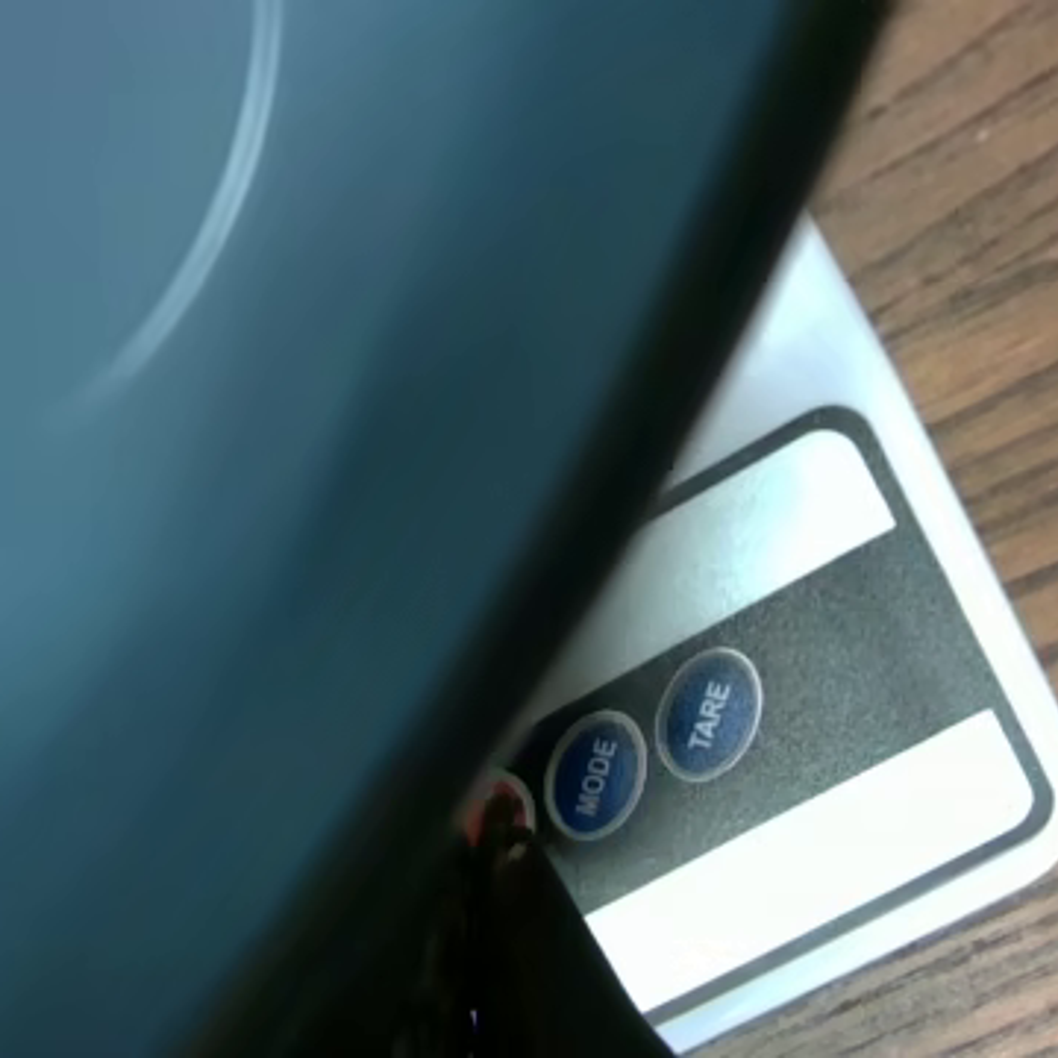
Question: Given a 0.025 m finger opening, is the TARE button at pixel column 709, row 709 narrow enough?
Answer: yep

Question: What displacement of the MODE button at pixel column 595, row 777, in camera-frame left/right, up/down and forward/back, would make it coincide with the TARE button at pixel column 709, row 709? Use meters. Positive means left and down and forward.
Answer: [-0.012, -0.008, -0.002]

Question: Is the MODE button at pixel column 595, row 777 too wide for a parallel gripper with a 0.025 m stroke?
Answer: nope

